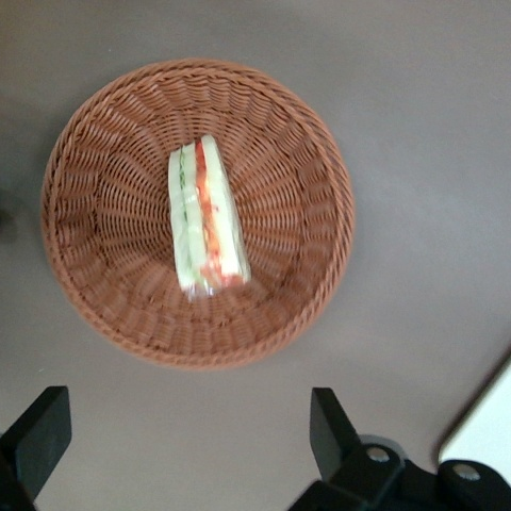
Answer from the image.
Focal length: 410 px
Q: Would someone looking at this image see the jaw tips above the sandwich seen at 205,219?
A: No.
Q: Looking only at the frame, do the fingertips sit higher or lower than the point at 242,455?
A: In the frame, the fingertips appear higher than the point at 242,455.
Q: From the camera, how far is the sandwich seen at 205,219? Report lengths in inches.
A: From the look of it, the sandwich seen at 205,219 is 13.3in from the camera.
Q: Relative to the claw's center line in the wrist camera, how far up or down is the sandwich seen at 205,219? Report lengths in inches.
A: For the arm to point straight at the sandwich seen at 205,219, its up/down shift in the gripper's own frame is 2.2in up.
